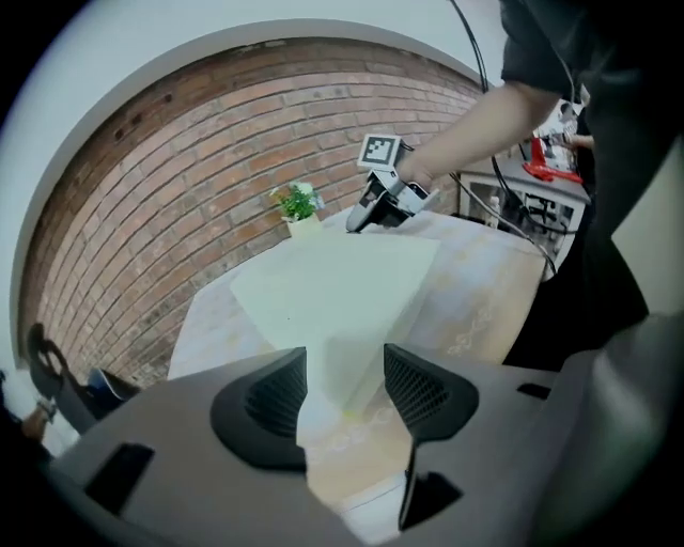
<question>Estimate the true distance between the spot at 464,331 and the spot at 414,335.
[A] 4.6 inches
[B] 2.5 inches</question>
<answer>B</answer>
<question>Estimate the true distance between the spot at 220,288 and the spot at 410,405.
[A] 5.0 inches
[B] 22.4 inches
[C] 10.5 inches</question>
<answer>B</answer>
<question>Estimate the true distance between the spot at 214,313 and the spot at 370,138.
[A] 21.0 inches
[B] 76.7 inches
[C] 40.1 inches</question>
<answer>A</answer>
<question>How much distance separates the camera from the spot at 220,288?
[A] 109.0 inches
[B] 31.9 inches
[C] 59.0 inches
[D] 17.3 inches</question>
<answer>D</answer>
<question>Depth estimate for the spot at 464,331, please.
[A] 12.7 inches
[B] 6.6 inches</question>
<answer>B</answer>
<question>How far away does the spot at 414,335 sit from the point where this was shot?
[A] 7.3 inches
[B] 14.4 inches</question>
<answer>A</answer>
